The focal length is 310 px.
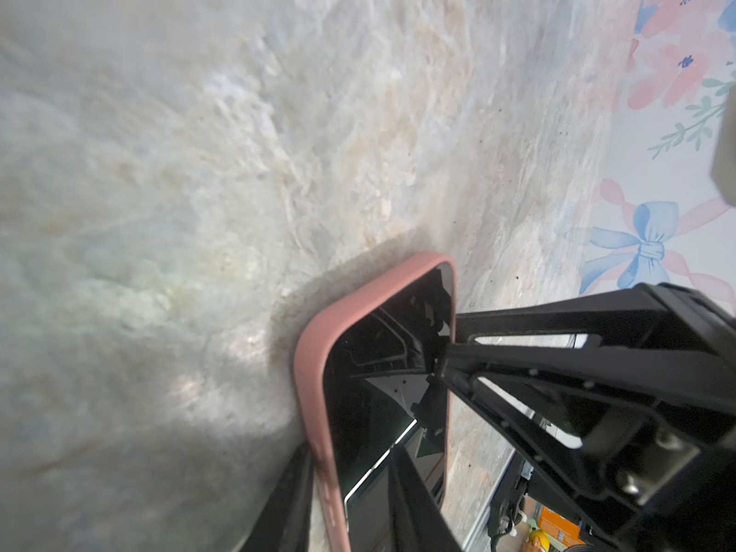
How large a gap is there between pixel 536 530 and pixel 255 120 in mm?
885

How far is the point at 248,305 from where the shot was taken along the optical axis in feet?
0.231

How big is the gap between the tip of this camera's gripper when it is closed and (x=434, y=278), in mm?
63

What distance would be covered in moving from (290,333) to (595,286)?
0.646m

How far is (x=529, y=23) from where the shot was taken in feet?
0.536

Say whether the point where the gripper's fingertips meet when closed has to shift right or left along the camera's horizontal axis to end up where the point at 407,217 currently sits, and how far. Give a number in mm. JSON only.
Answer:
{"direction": "right", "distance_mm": 21}

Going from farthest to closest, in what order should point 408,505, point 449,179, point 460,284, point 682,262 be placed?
1. point 682,262
2. point 460,284
3. point 449,179
4. point 408,505

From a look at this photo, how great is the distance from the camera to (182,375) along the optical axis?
0.062 m

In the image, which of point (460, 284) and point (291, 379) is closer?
point (291, 379)

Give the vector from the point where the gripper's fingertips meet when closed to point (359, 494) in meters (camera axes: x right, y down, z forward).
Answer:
(0.004, 0.015, 0.009)

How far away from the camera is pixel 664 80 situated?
0.461 metres

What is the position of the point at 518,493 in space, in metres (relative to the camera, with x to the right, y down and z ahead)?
(0.175, 0.239, 0.368)

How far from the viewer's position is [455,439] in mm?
202

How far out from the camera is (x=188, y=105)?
0.054 meters

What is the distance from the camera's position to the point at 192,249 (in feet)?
0.194

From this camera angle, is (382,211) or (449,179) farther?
(449,179)

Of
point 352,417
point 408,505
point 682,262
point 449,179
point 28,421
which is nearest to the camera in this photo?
point 28,421

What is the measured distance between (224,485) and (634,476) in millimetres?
129

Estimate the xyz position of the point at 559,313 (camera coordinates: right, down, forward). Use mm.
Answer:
(76, 14, 128)

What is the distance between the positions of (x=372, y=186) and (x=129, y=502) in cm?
9.2

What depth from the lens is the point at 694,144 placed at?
1.502 ft

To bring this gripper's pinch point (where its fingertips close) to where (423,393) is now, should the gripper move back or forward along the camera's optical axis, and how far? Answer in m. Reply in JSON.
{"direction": "forward", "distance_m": 0.030}

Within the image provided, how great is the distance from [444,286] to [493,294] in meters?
0.100

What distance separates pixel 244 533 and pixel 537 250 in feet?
0.888

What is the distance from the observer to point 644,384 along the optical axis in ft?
0.304

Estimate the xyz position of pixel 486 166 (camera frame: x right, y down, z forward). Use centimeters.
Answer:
(5.8, -5.1, 15.8)

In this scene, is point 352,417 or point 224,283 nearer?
point 224,283
